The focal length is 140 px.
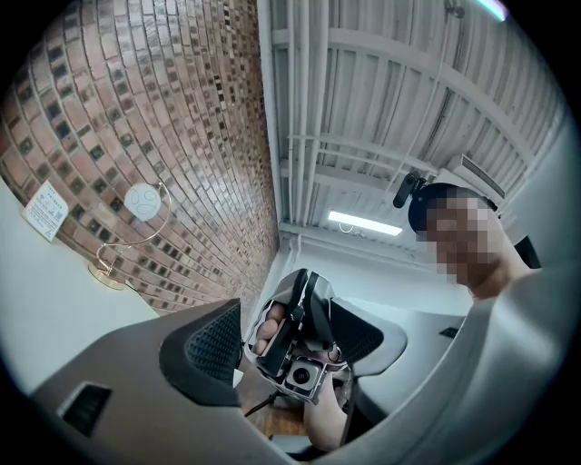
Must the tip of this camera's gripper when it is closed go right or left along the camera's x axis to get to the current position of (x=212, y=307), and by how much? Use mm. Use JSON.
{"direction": "left", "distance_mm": 50}

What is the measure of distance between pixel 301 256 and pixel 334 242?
810mm

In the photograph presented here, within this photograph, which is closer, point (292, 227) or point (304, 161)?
point (304, 161)

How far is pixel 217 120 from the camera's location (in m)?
0.649

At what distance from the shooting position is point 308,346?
14.5 cm

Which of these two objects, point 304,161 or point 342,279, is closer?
point 304,161

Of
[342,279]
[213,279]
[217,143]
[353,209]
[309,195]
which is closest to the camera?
[217,143]

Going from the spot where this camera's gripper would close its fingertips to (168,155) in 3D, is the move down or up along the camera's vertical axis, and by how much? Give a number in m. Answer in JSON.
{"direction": "up", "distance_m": 0.393}

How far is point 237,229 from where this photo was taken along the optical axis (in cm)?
127.5

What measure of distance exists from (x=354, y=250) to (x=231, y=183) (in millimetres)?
2877

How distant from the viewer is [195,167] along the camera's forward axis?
64.1cm

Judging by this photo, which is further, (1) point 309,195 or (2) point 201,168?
(1) point 309,195

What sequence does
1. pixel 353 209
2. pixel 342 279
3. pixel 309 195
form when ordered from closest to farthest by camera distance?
pixel 309 195
pixel 353 209
pixel 342 279

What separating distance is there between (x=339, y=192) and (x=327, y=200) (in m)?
0.316

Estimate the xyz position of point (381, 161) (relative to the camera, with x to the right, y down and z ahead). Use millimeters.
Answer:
(1328, -962, 1577)

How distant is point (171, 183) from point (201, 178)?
207mm

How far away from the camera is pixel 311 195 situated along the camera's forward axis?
258.5cm

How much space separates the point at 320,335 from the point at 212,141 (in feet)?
3.235

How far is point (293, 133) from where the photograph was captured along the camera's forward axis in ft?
4.433

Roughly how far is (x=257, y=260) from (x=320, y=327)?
2.033m

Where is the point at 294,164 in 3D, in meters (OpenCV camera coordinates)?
(0.106, -0.875, 1.738)

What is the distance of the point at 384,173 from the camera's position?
5.743 feet

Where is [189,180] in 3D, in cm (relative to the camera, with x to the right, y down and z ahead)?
(-52.6, -26.9, 62.8)

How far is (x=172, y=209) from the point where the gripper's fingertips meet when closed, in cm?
76.8

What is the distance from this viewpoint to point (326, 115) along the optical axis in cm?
140.2

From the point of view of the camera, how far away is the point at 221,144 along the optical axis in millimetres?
769

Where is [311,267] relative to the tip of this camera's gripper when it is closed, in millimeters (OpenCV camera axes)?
(555, 789, 2875)
